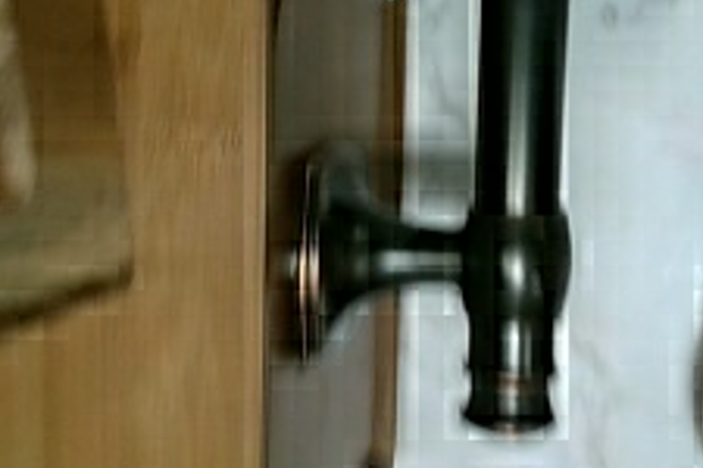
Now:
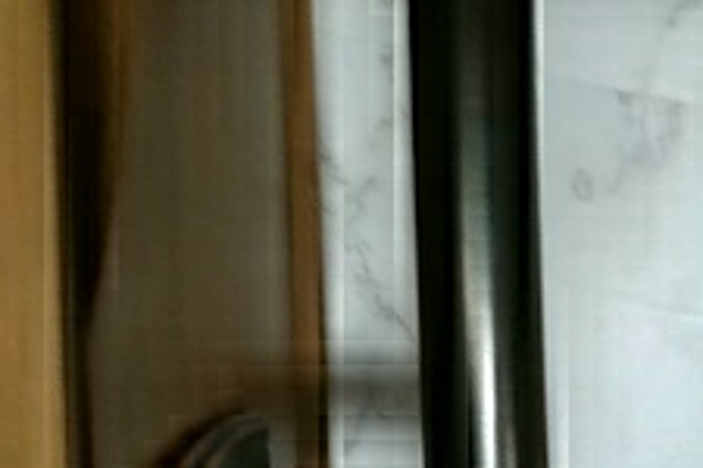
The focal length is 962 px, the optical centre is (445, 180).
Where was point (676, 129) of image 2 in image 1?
out of view
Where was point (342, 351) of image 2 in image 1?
[412, 133]
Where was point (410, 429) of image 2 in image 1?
[461, 195]
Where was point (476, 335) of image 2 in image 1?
[521, 82]
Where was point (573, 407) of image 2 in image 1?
[586, 186]
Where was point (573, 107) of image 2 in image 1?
out of view
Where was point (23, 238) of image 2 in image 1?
out of view
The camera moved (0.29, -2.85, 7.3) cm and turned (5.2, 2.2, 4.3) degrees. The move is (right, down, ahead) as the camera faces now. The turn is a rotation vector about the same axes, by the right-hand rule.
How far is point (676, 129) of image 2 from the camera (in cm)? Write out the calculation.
Same point in image 1: out of view, so can't triangulate
Depth ≈ 23.0 cm
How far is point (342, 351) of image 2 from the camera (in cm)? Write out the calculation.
Same point in image 1: (412, 133)
Lens distortion: small
Without the rotation = (412, 133) rotated by (-5.2, -2.2, -4.3) degrees = (375, 224)
Shift in y = 224 − 351 = -127 px
Pixels from centre = 224 − 180 = 44 px
Depth = (focal length × move down − pixels from centre × move ahead) ÷ shift = (962 × (-2.85) − 44 × 7.3) ÷ (-127) = (-2741.7 − 321.2) ÷ (-127) = -3062.9 ÷ (-127) = 24.1 cm
